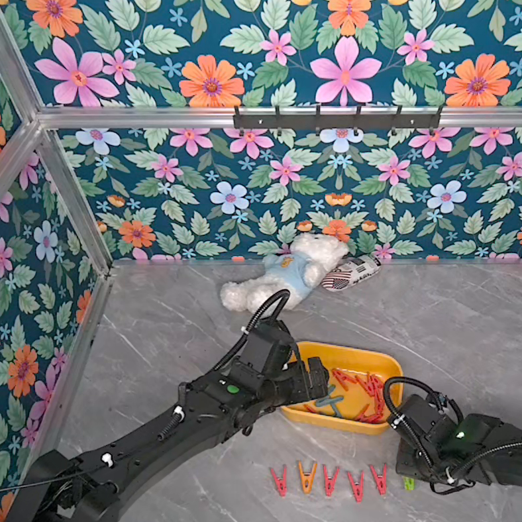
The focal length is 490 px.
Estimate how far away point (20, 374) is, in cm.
94.5
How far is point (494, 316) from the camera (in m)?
1.12
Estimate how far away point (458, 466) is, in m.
0.62
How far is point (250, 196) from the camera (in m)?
1.11
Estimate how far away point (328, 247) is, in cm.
113.0
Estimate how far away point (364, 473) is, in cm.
89.1
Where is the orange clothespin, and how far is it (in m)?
(307, 477), 0.874 m
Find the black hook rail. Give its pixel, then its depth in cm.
(318, 121), 93.9 cm
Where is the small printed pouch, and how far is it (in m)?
(349, 272), 1.162 m
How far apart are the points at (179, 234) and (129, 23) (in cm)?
48.0
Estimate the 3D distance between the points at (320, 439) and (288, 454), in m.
0.07
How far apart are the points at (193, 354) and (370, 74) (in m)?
0.67
